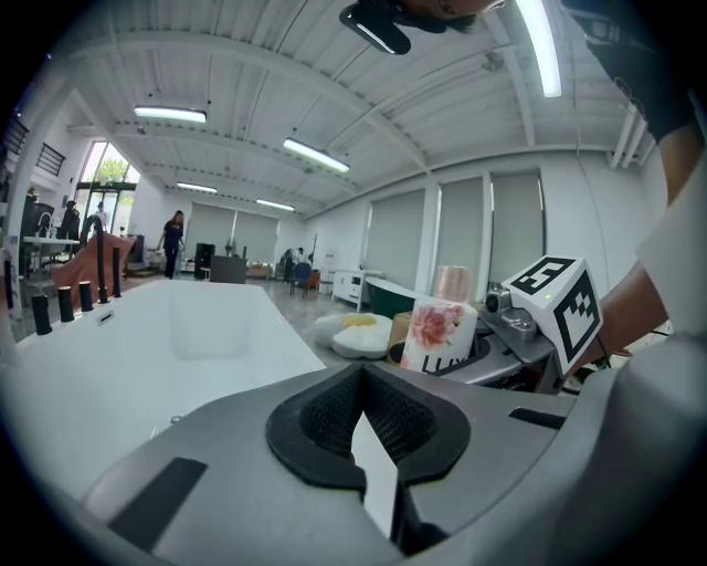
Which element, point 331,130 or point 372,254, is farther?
point 372,254

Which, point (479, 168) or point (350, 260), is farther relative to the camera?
point (350, 260)

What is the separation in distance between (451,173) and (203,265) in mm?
6428

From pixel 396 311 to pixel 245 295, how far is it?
6.057ft

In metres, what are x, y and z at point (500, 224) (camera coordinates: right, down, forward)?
(2.092, -0.823, 1.900)

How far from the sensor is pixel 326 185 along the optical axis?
3.895 m

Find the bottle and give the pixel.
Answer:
(439, 331)

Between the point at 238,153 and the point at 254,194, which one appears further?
the point at 254,194

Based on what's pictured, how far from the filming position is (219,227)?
4255mm

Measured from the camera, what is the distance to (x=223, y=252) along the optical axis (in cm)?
445.4

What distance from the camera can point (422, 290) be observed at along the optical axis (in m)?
2.700

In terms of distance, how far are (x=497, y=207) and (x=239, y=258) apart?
12.110 ft

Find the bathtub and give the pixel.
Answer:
(143,353)

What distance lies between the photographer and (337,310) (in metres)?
3.083

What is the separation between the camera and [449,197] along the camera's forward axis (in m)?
2.473

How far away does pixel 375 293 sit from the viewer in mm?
2470

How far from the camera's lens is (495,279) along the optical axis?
1973 millimetres

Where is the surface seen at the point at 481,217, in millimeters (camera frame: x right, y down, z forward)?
(1884, -977, 2087)

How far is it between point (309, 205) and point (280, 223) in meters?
1.109
